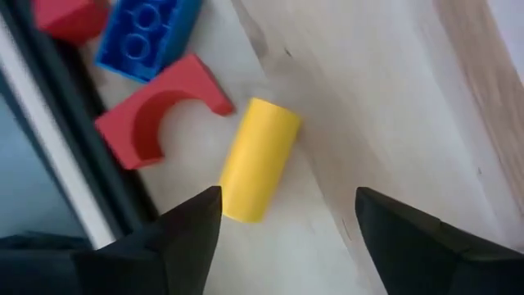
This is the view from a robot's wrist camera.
Suppose someone exchanges the positions of the yellow cylinder block located at (266, 135) and the red block located at (128, 125); where would the red block located at (128, 125) sit relative to the yellow cylinder block located at (266, 135) in the photo, left or right?
right
Sliding the blue block located at (150, 27) straight sideways out of the frame, which way is the longer trip, right or left?
right
From which side of the photo should a sideways-moving cover start so that the yellow cylinder block located at (266, 135) stays visible longer than the blue block located at (150, 27), left or right?
left
With a gradient filter shading the lower part of the frame, which of the yellow cylinder block located at (266, 135) or the blue block located at (150, 27) receives heavier shading?
the yellow cylinder block
